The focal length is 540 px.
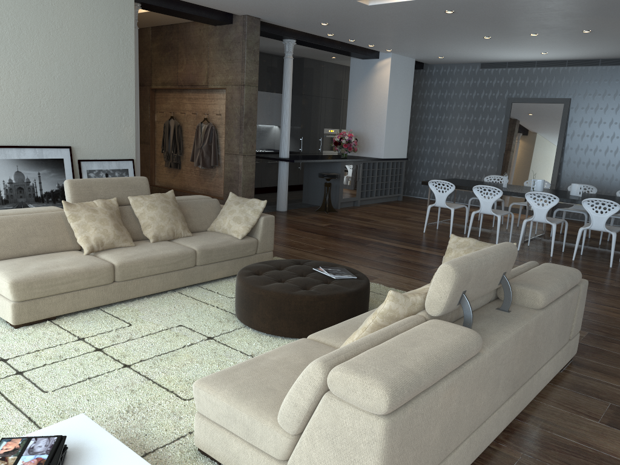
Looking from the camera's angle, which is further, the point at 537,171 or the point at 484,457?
the point at 537,171

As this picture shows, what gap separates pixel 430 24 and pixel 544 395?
5847mm

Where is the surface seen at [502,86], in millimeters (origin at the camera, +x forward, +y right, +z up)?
(10997, 3949, 2995)

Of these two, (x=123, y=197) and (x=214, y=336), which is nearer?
(x=214, y=336)

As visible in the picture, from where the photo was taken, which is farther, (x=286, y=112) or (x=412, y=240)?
(x=286, y=112)

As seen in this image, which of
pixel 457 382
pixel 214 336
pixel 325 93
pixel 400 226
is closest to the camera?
pixel 457 382

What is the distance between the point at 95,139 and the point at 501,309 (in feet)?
16.6

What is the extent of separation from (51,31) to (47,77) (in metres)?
0.48

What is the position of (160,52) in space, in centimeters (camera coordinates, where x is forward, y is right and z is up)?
(898, -251, 301)

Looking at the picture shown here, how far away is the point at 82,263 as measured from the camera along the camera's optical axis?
408 centimetres

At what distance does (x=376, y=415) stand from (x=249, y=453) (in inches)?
27.2

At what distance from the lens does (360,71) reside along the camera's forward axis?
11028 mm

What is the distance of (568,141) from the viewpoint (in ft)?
33.8

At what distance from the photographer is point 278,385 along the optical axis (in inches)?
91.8

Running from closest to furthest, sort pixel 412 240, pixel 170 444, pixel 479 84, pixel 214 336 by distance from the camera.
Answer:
pixel 170 444 < pixel 214 336 < pixel 412 240 < pixel 479 84

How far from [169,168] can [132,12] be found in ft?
11.0

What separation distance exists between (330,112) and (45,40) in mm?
8080

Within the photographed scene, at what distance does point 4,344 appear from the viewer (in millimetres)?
3451

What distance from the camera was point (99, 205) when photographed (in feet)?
15.2

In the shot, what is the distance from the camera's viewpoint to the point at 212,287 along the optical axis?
4892 mm

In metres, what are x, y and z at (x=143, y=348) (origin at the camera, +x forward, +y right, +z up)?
(3.52, -1.09, -0.76)

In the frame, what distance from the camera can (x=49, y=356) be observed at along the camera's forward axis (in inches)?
130

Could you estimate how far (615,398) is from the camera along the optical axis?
10.6 feet
